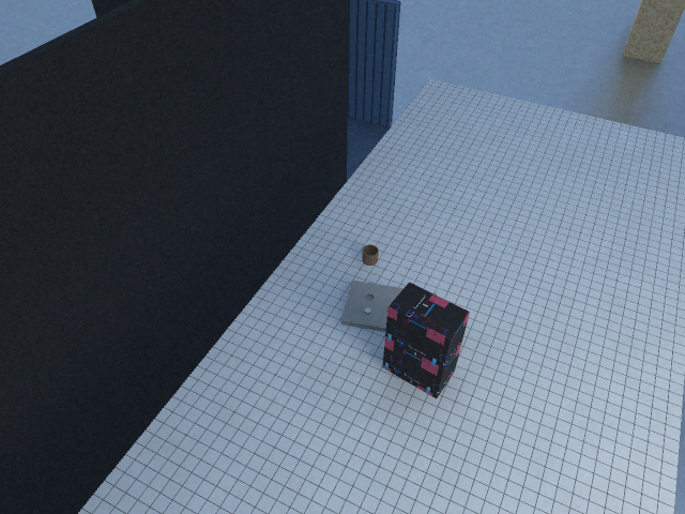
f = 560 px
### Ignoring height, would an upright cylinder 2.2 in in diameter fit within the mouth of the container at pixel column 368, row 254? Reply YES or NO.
NO

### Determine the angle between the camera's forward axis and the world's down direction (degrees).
45 deg

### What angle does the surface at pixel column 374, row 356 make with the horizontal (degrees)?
0 deg

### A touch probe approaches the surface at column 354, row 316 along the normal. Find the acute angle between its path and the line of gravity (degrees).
1 deg

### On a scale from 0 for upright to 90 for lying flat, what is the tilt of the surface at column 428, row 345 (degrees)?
0 deg

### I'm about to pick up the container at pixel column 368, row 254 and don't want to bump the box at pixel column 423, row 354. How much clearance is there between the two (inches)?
7.5 in

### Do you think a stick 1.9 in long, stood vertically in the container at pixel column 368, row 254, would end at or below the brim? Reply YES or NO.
NO

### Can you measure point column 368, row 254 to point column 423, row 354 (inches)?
12.6 in

